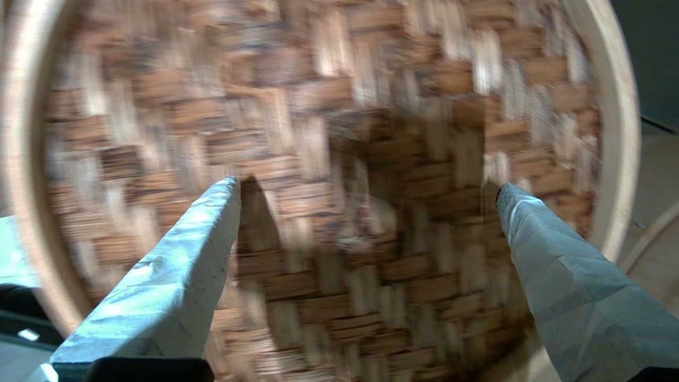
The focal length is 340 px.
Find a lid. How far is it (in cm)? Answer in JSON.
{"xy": [328, 106], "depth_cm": 13.7}
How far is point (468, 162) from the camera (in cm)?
14.4
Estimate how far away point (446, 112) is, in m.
0.140
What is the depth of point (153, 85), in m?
0.136
